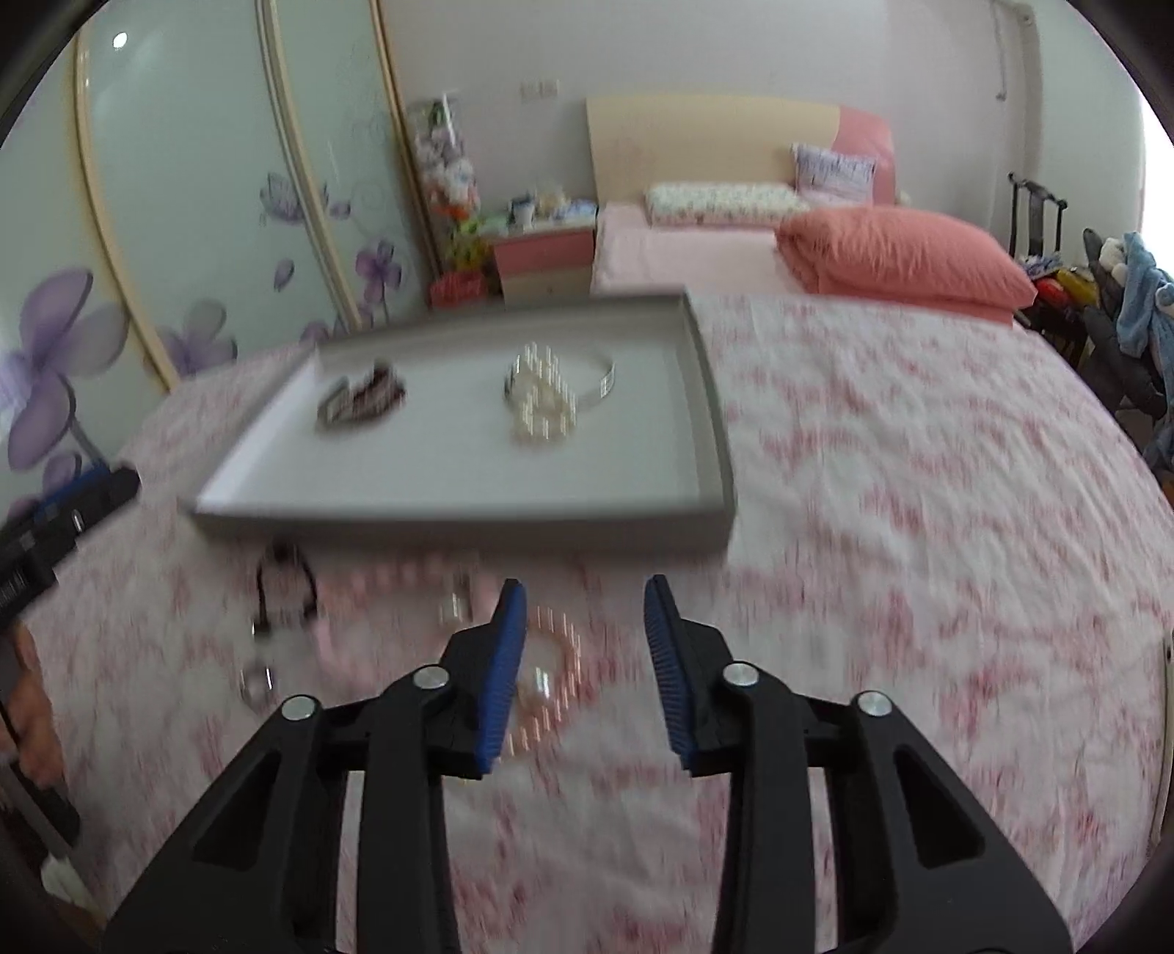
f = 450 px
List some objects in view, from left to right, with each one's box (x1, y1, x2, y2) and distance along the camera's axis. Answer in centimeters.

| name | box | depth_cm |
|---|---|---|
| white rectangular tray | [185, 296, 735, 553] | 22.4 |
| silver ring | [239, 660, 276, 713] | 15.6 |
| pink nightstand | [490, 216, 595, 305] | 177.4 |
| pearl bracelet | [503, 607, 583, 756] | 14.9 |
| silver bangle | [504, 343, 615, 441] | 25.6 |
| pink bed | [593, 203, 803, 294] | 132.6 |
| white pillow | [646, 183, 810, 227] | 140.1 |
| pink folded quilt | [776, 206, 1036, 324] | 77.1 |
| white pillow | [792, 144, 877, 205] | 146.3 |

